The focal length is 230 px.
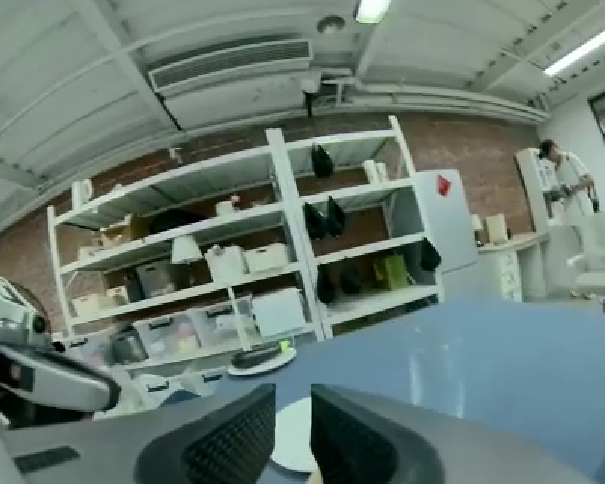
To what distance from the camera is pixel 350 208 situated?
2.20 m

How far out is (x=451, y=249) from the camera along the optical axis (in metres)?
1.69

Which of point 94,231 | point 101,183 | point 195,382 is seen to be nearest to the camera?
point 195,382

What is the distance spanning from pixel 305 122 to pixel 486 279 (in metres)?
2.34

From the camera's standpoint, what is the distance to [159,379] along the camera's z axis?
120.0cm

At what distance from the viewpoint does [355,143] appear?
1781 millimetres

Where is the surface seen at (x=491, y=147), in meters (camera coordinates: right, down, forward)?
(2.661, -1.415, 2.640)

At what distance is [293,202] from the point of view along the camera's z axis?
5.002 feet

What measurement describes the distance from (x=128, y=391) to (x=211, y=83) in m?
2.44

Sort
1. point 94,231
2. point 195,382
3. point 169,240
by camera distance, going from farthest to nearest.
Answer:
point 94,231
point 169,240
point 195,382

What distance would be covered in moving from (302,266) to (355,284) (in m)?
0.37

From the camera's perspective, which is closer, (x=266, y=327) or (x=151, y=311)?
(x=266, y=327)

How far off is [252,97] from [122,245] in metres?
1.62

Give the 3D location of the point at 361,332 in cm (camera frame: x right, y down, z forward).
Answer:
(17.1, 25.8, 61.0)

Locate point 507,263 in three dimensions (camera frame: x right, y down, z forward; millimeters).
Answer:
(2021, 154, 1805)

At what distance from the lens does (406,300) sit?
1550 millimetres

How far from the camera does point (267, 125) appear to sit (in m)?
2.22

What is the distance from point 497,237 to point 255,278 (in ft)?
9.16

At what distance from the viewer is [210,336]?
1.32 m

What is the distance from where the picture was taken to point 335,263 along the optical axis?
214.2cm

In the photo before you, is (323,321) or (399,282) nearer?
(323,321)

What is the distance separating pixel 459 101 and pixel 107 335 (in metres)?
4.20

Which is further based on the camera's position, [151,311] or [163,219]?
[151,311]
